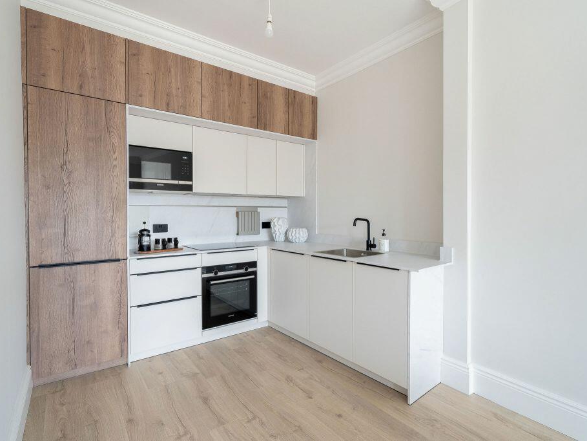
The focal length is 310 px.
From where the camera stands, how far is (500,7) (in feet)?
6.71

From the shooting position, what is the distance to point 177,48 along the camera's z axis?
284 centimetres

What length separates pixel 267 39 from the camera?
2918 millimetres

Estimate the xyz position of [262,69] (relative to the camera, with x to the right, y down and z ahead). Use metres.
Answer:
(-0.34, -1.62, 3.37)

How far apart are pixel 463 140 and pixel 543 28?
0.71m

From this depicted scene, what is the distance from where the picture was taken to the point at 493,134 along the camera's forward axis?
6.85ft

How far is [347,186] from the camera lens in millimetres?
3369

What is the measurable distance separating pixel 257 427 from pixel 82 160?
2.16 meters

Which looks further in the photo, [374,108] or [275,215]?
[275,215]

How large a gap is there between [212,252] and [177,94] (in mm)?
1424

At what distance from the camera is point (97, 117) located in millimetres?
2330

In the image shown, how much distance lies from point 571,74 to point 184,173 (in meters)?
2.75

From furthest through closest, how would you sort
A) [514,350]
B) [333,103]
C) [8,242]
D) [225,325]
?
[333,103]
[225,325]
[514,350]
[8,242]

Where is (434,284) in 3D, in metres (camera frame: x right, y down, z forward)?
(0.99, 0.45, 2.22)

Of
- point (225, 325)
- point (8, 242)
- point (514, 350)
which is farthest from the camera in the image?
point (225, 325)

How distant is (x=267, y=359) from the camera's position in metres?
2.59

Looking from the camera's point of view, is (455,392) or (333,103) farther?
(333,103)

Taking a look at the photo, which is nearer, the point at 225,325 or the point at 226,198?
the point at 225,325

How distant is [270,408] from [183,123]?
245 cm

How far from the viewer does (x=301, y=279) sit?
288cm

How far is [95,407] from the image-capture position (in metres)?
1.94

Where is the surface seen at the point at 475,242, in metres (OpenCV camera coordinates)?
(1.25, 0.15, 2.19)

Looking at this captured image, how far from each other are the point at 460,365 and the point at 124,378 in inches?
94.5
